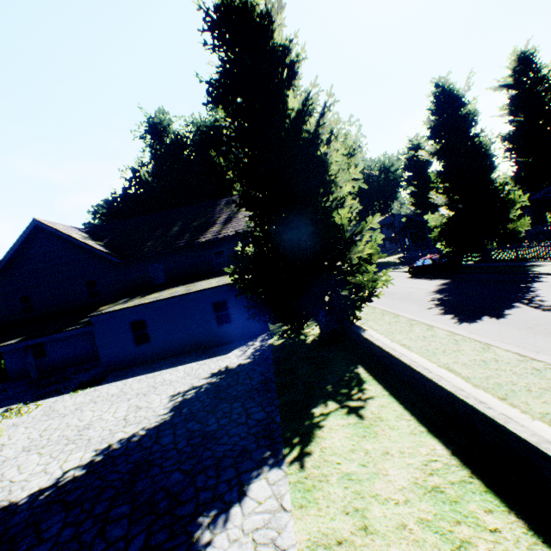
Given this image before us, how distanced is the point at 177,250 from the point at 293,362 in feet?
47.7

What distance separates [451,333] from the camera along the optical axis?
9625 millimetres

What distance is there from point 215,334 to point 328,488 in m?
13.0

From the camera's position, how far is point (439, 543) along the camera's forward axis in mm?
3400

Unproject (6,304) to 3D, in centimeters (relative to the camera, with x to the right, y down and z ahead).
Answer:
(-2036, 218, 2084)

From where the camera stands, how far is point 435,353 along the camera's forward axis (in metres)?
8.39

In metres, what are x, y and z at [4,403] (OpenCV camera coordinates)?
(-14.37, 6.78, 14.62)

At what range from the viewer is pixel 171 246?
21312 mm

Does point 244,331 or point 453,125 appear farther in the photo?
point 453,125

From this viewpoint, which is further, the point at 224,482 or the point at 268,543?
the point at 224,482

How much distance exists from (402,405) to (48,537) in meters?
7.32

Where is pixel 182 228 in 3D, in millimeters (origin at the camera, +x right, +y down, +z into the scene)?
(-7795, -3952, 23203)

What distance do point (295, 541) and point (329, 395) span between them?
12.9ft

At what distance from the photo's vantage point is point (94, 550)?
4441 mm

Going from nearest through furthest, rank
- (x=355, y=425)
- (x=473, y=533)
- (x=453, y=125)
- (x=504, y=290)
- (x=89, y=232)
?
(x=473, y=533), (x=355, y=425), (x=504, y=290), (x=453, y=125), (x=89, y=232)

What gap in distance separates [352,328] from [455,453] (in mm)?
6056

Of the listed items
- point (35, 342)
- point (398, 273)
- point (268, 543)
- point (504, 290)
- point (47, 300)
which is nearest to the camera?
point (268, 543)

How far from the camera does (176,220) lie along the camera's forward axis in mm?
24438

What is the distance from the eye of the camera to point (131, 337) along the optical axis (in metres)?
16.5

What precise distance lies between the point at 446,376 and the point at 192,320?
14.0 m

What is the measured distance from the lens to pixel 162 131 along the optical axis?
1344 inches

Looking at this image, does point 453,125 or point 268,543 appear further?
point 453,125

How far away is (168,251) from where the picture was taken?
2105cm
